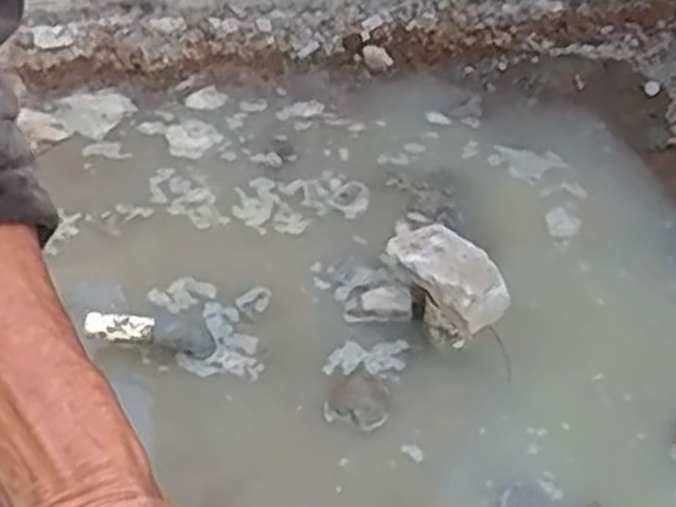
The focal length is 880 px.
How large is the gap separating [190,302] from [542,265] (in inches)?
24.97

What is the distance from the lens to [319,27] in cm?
209.0

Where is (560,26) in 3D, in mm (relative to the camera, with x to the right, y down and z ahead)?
(553, -563, 2186)

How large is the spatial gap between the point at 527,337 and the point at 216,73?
3.215ft

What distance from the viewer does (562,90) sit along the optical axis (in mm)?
1996

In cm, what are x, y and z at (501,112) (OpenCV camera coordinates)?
(37.8, -32.5, 203.4)

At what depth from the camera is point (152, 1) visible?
2080 mm

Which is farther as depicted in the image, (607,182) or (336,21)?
(336,21)

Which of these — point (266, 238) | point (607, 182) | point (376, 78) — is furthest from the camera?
point (376, 78)

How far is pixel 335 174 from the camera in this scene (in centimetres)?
174.3

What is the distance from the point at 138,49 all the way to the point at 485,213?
88.5 centimetres

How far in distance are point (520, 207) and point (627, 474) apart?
0.591m

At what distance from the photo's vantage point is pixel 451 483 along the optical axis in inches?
49.70

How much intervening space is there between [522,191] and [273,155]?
1.648 ft

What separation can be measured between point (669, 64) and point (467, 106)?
0.516m

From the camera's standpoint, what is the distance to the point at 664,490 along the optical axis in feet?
4.164

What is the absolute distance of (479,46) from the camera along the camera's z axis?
2118 millimetres

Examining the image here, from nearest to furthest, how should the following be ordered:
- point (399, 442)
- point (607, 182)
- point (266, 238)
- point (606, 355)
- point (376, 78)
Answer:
1. point (399, 442)
2. point (606, 355)
3. point (266, 238)
4. point (607, 182)
5. point (376, 78)

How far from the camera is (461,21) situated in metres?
2.145

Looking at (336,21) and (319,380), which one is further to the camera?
(336,21)

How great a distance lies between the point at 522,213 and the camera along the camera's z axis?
1687mm

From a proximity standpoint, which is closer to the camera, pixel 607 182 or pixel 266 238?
pixel 266 238

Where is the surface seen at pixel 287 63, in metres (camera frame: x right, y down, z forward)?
(-0.115, -0.435, 2.024)
